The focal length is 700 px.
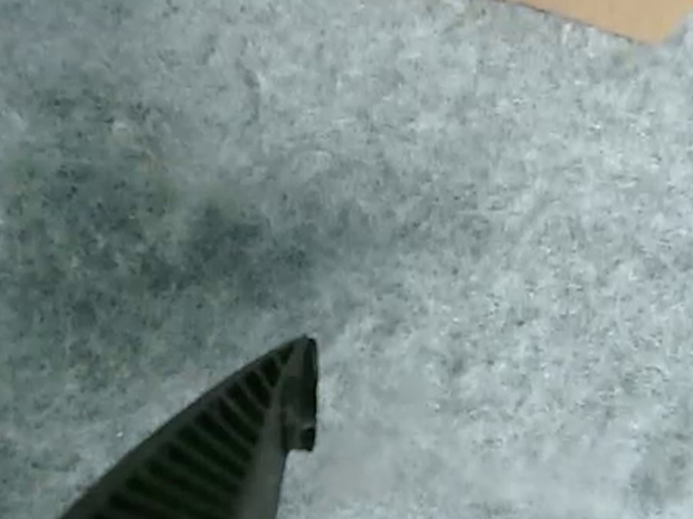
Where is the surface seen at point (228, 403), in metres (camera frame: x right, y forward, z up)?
(-0.018, 0.107, -0.022)

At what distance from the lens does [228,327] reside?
0.195 metres

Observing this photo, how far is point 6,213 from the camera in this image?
0.637 ft

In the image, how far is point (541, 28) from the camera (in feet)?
0.758

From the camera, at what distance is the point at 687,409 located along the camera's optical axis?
0.206 metres

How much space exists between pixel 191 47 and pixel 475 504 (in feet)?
0.513

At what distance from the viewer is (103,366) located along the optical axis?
0.618 feet

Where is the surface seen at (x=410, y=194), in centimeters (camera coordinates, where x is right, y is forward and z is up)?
(1.9, 21.0, 2.0)

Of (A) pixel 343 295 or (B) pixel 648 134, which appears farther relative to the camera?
(B) pixel 648 134

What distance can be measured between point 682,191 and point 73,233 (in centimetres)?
18.7

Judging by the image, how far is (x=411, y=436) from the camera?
19.5 cm

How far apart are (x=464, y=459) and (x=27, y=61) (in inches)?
6.66

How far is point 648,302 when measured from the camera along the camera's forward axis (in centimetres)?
21.2

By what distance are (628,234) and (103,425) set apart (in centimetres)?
16.3

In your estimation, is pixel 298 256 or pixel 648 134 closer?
pixel 298 256

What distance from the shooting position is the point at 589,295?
0.210m

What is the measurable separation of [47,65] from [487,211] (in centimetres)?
13.7

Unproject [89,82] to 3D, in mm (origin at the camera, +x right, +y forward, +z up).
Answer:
(-75, 206, 52)

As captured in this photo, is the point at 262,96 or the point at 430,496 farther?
the point at 262,96

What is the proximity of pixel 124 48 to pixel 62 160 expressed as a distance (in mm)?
39

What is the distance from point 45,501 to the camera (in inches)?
7.09
